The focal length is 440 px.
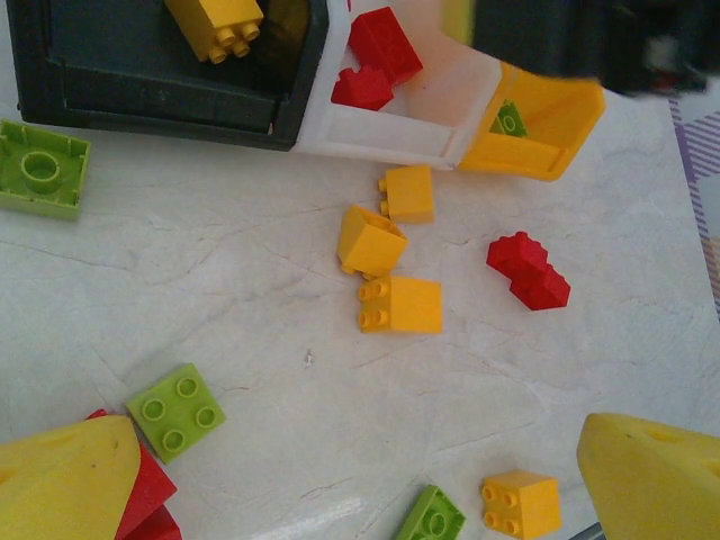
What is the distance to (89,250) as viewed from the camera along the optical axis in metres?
0.20

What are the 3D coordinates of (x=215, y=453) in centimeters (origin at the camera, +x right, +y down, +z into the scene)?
(-6.8, 9.0, 21.6)

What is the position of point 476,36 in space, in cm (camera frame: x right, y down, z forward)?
(4.6, -8.8, 16.5)

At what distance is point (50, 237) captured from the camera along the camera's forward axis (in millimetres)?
196

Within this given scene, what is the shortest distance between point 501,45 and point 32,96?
0.18m

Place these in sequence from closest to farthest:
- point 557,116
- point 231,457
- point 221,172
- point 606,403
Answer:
point 231,457 < point 221,172 < point 557,116 < point 606,403

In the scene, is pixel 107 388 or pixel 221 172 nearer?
pixel 107 388

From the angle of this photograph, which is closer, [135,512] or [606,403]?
[135,512]

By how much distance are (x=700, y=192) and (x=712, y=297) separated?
0.17m

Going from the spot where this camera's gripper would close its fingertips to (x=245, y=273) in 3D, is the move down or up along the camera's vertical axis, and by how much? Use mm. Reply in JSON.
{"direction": "up", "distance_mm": 34}

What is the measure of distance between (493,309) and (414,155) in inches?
5.44

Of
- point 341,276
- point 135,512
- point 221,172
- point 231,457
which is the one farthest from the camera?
point 341,276

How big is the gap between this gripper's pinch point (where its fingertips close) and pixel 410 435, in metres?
0.20

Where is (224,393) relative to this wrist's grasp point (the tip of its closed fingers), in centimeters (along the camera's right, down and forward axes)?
(-6.6, 2.7, 13.1)

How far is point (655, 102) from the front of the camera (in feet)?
1.91

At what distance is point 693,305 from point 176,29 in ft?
2.02

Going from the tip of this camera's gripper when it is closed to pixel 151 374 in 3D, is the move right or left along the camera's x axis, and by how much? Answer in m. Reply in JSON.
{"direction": "left", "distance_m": 0.096}

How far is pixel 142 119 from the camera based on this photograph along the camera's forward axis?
0.640 feet

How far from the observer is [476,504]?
0.975ft

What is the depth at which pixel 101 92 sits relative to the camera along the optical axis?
183 mm

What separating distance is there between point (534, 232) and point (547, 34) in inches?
10.27

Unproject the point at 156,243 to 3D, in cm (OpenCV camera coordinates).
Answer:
(-9.8, -1.4, 22.0)

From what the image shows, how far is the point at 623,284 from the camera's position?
454 millimetres

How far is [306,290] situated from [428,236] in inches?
4.21

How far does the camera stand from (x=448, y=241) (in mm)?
328

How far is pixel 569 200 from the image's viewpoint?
1.401 ft

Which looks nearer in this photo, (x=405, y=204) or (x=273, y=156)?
(x=273, y=156)
